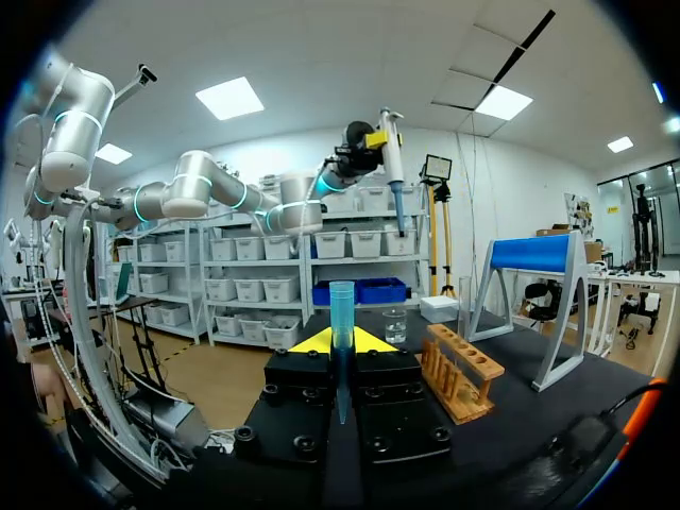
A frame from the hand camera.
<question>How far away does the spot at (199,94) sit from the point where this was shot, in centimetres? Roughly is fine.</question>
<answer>147 cm</answer>
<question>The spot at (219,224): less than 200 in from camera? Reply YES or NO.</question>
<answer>YES</answer>
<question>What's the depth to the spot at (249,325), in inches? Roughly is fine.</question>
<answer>80 in</answer>
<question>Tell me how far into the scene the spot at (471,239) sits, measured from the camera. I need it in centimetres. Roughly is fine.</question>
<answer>254 cm</answer>
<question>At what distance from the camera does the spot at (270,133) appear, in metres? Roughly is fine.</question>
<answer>2.62 m</answer>
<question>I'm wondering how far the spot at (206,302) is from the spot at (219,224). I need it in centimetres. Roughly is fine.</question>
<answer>86 cm</answer>
